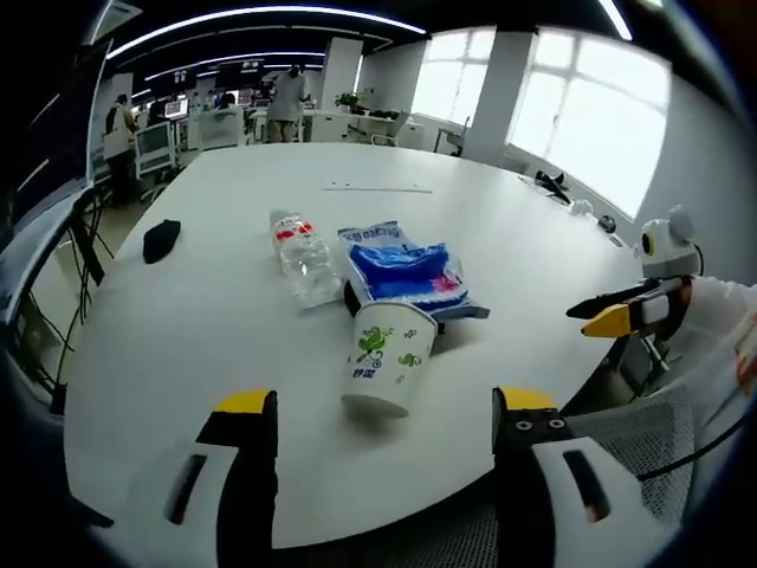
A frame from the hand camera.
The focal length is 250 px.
[request] Treated as a south-up map, would the paper cup lie to the south of the blue packet located at x=405, y=270?
[reply] No
[request] Sorting items by how far they are from the camera, closest first, does the blue packet located at x=405, y=270 come after the paper cup?
[reply] Yes
